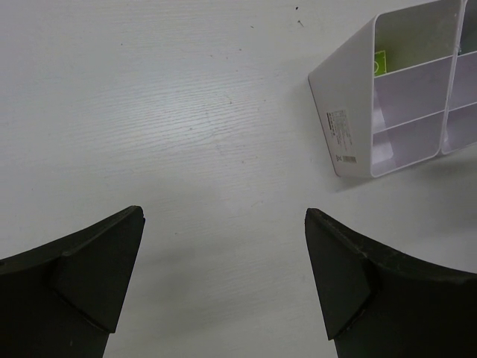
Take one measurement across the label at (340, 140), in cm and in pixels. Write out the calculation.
Real size ≈ 6.0 cm
Edge pixels: (335, 111), (345, 162)
Apparent size = √((345 - 335)² + (162 - 111)²) = 52 px
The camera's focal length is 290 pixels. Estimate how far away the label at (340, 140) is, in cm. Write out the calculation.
Distance = focal length · real size / apparent size = 290 · 6.0 / 52 = 33.5 cm
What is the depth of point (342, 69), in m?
0.301
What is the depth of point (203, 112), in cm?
35.1
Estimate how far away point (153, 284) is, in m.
0.340
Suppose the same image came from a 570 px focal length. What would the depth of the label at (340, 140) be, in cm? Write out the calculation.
Distance = focal length · real size / apparent size = 570 · 6.0 / 52 = 65.8 cm
